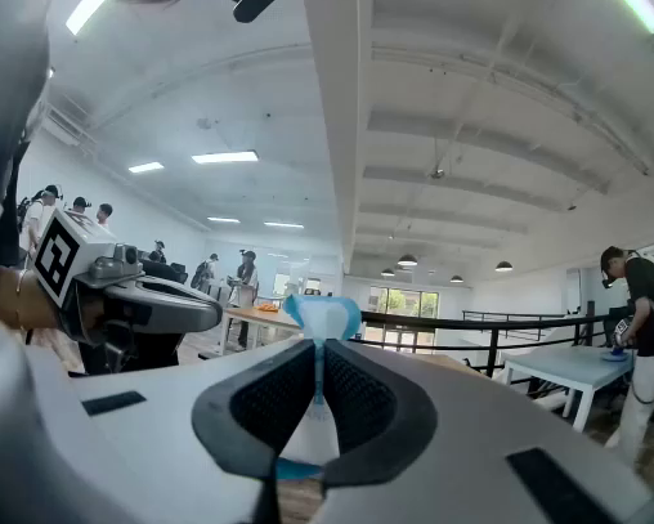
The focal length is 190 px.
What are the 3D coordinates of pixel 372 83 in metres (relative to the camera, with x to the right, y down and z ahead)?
(0.617, -2.308, 1.869)

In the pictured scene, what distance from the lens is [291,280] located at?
6480 mm

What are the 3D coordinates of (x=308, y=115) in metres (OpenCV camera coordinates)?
(-0.294, -2.358, 2.586)

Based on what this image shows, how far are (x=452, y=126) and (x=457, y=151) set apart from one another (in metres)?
0.65

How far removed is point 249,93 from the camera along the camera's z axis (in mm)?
2135

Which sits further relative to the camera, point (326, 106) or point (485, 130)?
point (485, 130)

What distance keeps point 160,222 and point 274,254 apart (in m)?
3.91

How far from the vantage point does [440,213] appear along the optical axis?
5.14 metres

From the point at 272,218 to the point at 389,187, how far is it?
3948 millimetres

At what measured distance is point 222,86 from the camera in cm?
196.7

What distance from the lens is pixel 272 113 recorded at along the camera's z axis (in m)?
2.58

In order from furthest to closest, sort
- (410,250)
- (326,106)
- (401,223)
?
(410,250) → (401,223) → (326,106)

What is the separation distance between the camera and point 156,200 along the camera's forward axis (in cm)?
448.4

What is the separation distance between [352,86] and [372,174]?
3355mm

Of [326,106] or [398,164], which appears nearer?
[326,106]

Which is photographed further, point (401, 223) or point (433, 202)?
point (401, 223)

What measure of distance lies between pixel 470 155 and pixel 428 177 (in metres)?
1.03

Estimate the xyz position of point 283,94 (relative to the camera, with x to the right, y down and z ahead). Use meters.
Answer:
(-0.630, -2.445, 2.189)

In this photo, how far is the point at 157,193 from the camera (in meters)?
4.52

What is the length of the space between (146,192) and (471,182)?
872.2 centimetres

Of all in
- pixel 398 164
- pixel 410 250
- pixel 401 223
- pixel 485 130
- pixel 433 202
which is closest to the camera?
pixel 485 130

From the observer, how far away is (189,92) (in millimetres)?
1956

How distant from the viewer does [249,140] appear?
3.24m
